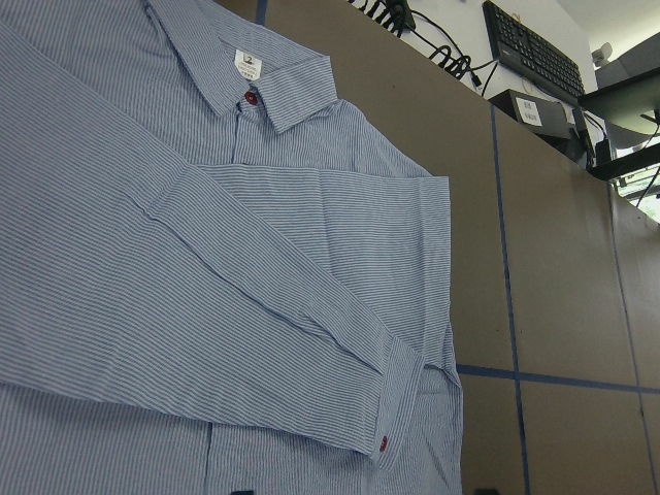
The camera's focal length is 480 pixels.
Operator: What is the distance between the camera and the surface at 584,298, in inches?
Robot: The camera is 30.9 in from the surface at 584,298.
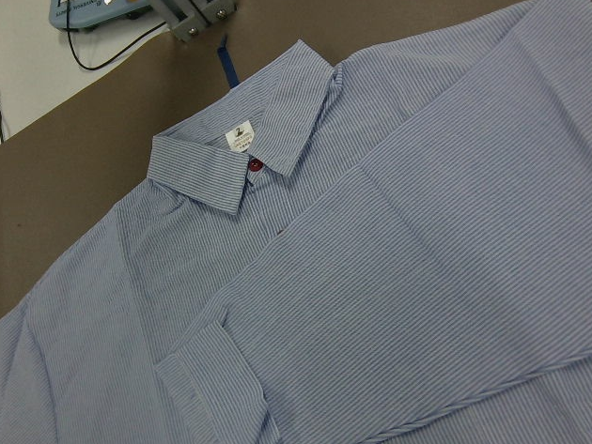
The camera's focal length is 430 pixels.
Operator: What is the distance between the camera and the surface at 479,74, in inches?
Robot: The camera is 12.6 in from the surface at 479,74.
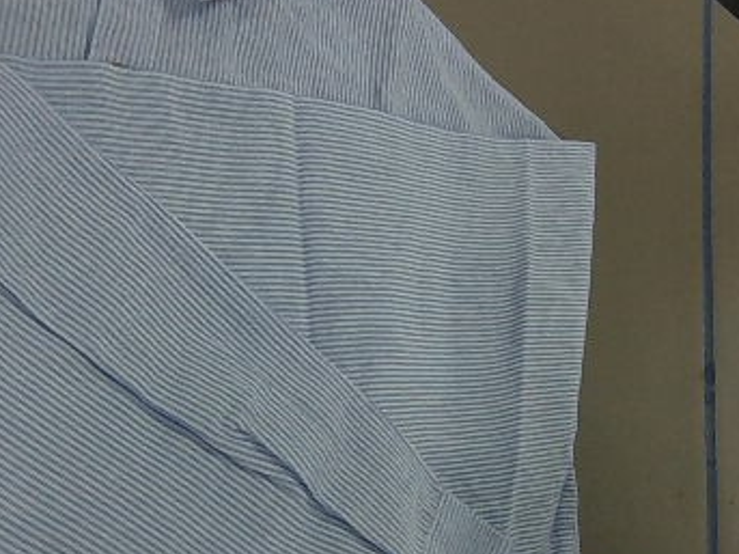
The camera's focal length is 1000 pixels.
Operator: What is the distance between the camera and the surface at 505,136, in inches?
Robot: The camera is 20.6 in from the surface at 505,136.
